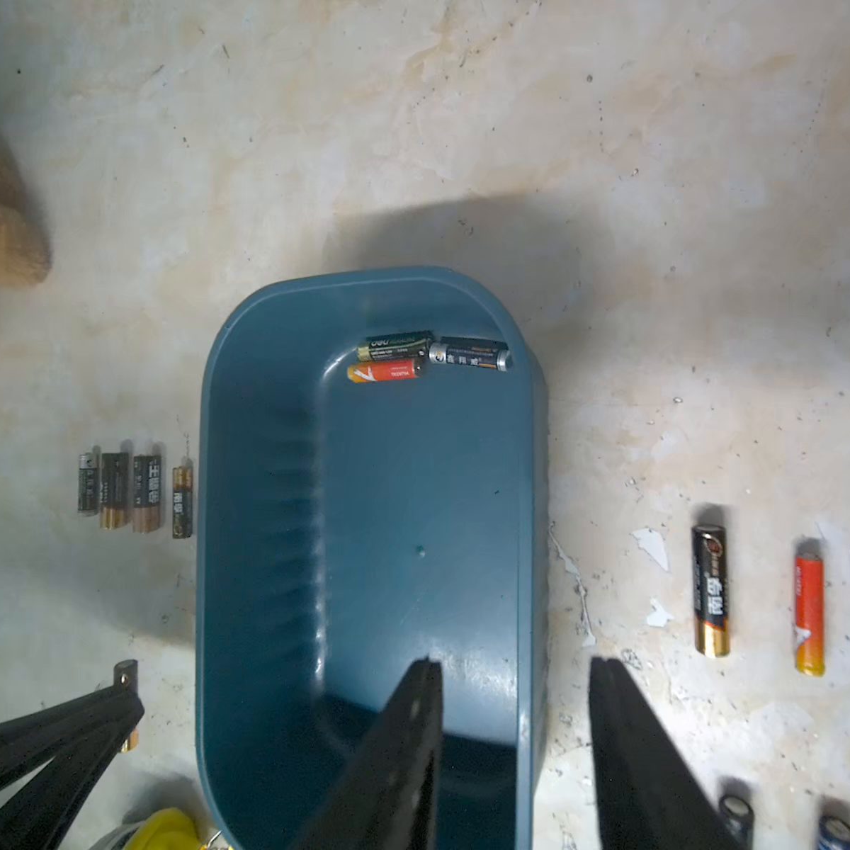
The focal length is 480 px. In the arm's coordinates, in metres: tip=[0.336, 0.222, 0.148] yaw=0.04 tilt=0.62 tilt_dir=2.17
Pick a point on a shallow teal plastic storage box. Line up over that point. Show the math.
Shallow teal plastic storage box: pixel (241, 513)
Where the gripper would land: (611, 551)
Offset right in the image ≈ -0.170 m
Offset up in the image ≈ 0.013 m
Image right, in the arm's axes = (cos(yaw), sin(yaw)) = (cos(0.04), sin(0.04)) = (0.999, 0.040)
Image up, in the arm's axes = (-sin(yaw), cos(yaw)) = (-0.040, 0.999)
Move = offset right × image right + offset up × image up = -0.170 × (0.999, 0.040) + 0.013 × (-0.040, 0.999) = (-0.170, 0.006) m
New position = tip + move = (0.336, 0.222) + (-0.170, 0.006) = (0.166, 0.228) m
Length of the move = √((-0.170)² + 0.006²) = 0.170 m
Lined up to begin with (within 0.02 m)? 0.170 ≥ 0.02, so no
